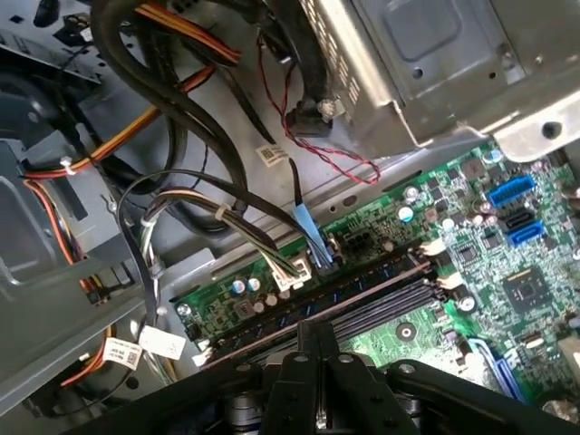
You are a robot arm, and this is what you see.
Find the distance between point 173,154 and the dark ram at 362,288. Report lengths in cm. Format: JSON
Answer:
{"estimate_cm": 12.4}
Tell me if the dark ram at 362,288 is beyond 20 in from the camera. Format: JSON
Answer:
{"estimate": false}
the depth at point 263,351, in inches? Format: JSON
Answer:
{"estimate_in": 7.8}
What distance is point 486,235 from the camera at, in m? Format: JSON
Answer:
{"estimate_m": 0.201}
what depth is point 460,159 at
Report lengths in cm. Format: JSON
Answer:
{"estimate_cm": 19.7}
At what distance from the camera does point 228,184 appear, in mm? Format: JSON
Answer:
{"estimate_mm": 170}
